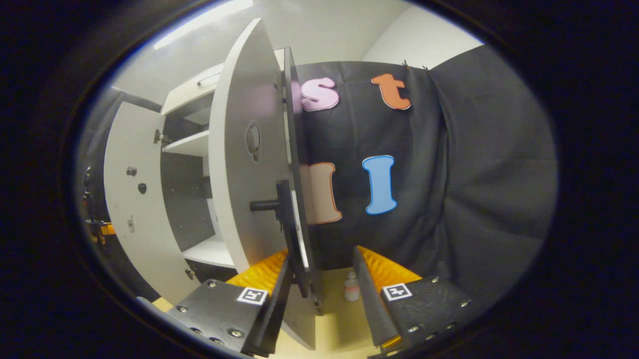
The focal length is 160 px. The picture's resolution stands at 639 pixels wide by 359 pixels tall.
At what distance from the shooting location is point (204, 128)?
0.35 meters

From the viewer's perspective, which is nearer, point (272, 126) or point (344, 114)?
point (272, 126)

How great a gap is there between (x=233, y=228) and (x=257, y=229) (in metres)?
0.03

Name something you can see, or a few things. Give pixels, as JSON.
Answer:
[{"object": "small bottle", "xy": [351, 289]}]

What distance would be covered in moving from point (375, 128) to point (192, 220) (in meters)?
0.57

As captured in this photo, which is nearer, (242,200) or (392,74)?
(242,200)

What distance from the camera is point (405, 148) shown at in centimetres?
40.2

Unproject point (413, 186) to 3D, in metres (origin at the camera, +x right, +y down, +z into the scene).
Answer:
(0.267, 0.011, 0.410)

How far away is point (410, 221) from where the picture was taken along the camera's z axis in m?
0.42

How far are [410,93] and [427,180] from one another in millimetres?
317

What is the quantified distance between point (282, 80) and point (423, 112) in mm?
426

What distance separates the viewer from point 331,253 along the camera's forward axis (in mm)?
463

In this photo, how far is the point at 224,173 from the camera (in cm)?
6.3

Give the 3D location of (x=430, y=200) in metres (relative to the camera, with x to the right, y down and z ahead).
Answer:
(0.343, 0.059, 0.415)

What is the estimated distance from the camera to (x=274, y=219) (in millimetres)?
131

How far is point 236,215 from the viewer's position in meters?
0.07

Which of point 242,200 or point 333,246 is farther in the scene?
point 333,246

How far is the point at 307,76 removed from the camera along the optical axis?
397 millimetres
